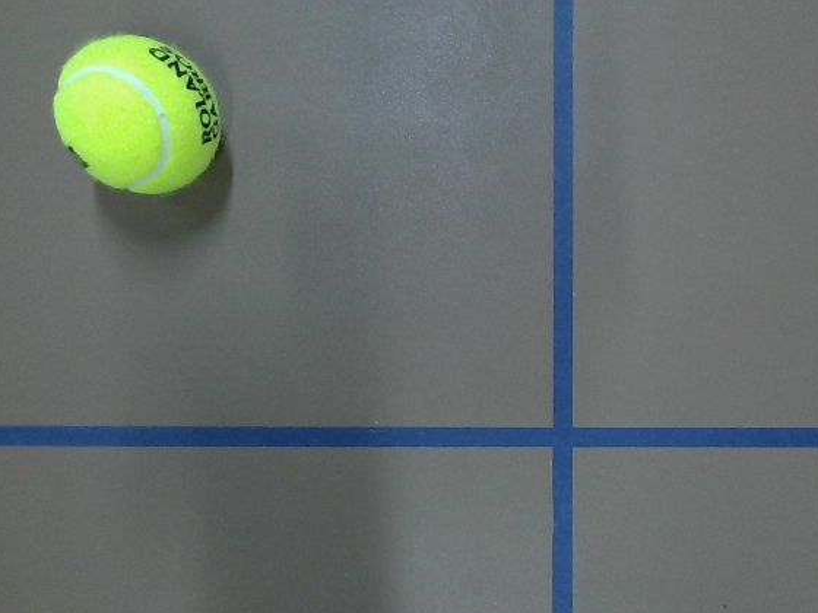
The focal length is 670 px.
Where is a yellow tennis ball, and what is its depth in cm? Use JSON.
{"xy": [135, 107], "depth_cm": 27.9}
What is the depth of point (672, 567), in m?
0.338
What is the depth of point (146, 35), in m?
0.343
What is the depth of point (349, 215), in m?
0.342
